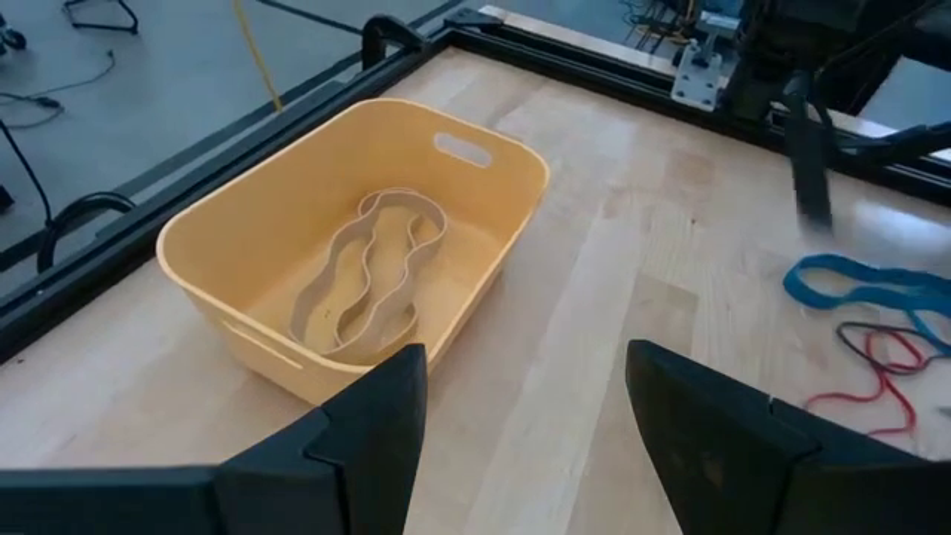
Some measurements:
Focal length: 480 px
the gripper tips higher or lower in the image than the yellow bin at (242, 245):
Lower.
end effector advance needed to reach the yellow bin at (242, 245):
167 millimeters.
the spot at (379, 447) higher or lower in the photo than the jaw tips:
Lower.
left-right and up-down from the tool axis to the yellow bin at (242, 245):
Left 146 millimeters, then down 24 millimeters.
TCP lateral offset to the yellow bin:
Left 146 millimeters.
